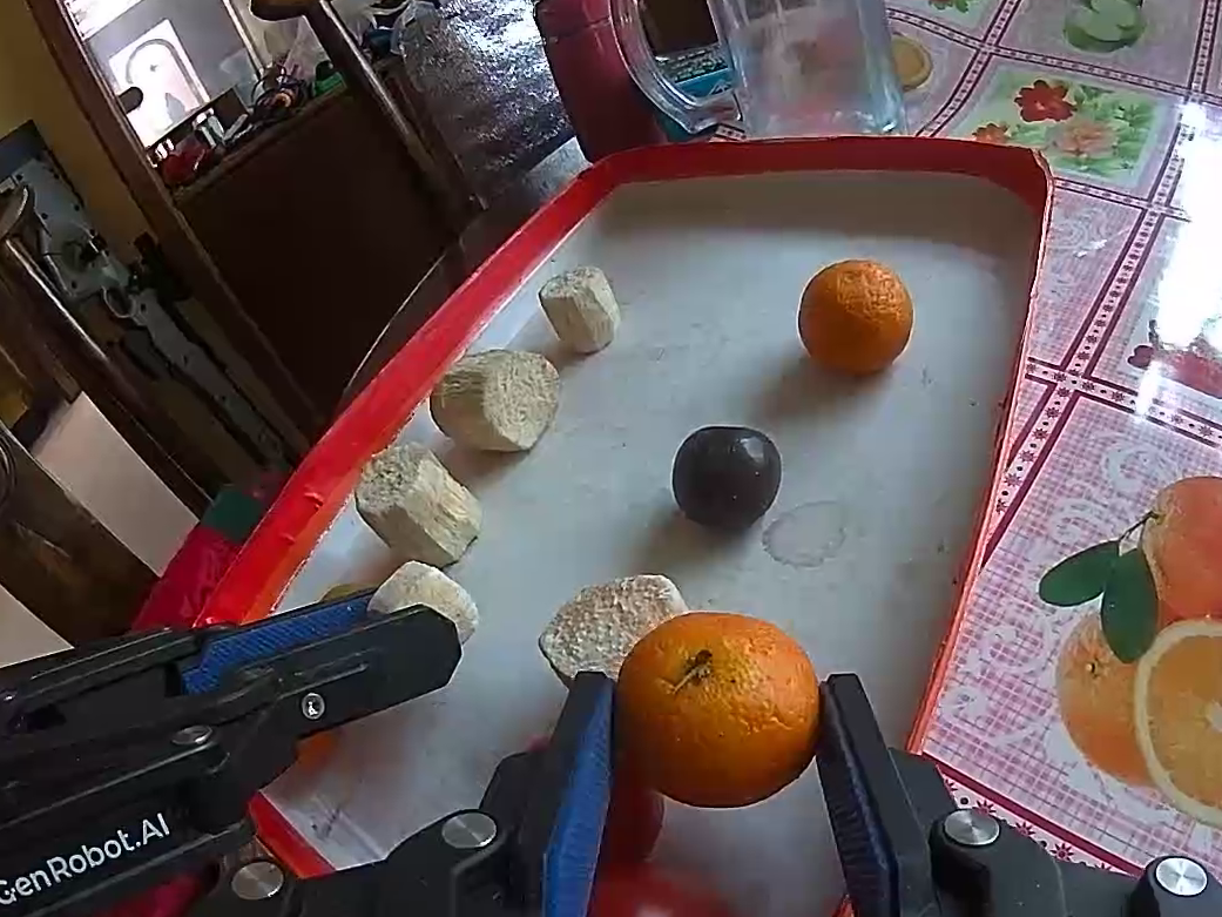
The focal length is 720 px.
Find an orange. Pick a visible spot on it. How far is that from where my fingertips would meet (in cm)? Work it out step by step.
Where the fingertips would meet: at (714, 705), depth ≈ 12.9 cm
Orange: at (720, 696), depth ≈ 10.6 cm
Ahead = object depth - fingertip depth = 10.6 - 12.9 = -2.3 cm
Right of the fingertips ≈ 0.1 cm
Down from the fingertips ≈ -0.8 cm
Straight-line distance = sqrt(ahead^2 + right^2 + down^2) = sqrt((-2.3)^2 + 0.1^2 + (-0.8)^2) = 2.4 cm
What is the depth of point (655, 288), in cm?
27.4
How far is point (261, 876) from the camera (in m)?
0.06
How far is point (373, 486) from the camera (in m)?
0.19
